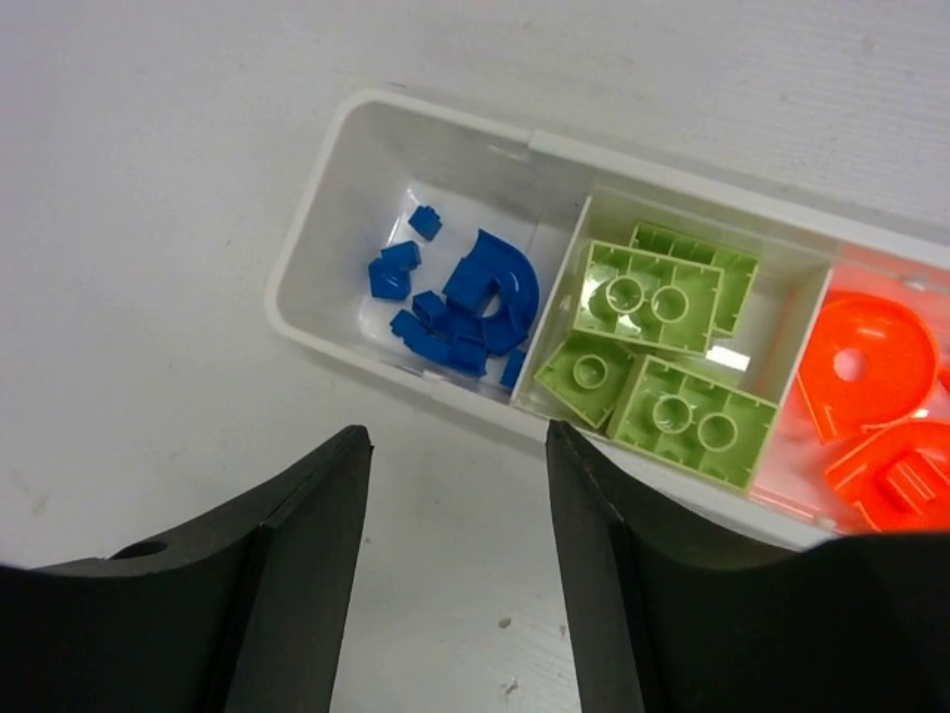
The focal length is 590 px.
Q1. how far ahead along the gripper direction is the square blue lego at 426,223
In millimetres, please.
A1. 131 millimetres.

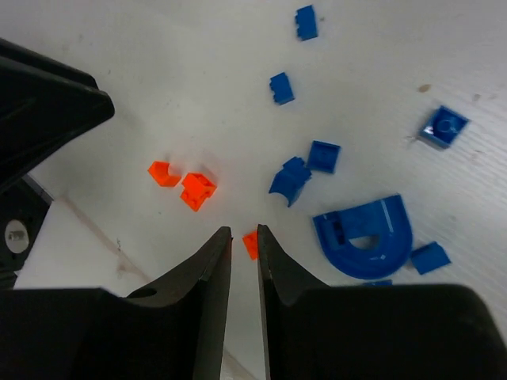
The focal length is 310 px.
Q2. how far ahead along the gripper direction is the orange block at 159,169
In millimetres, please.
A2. 68 millimetres.

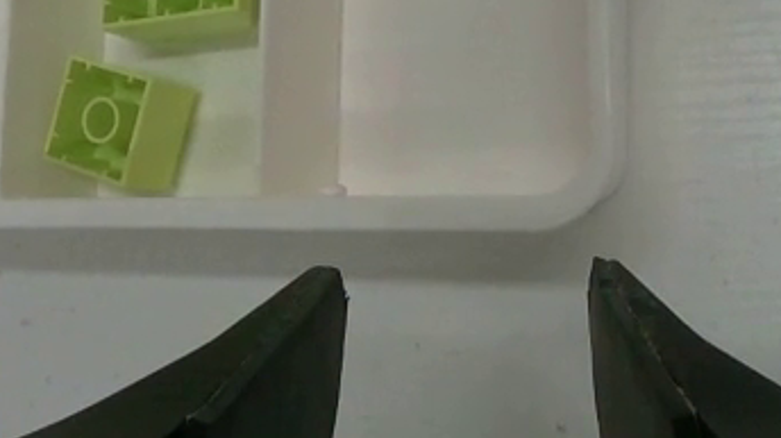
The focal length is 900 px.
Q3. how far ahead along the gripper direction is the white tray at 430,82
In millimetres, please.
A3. 93 millimetres.

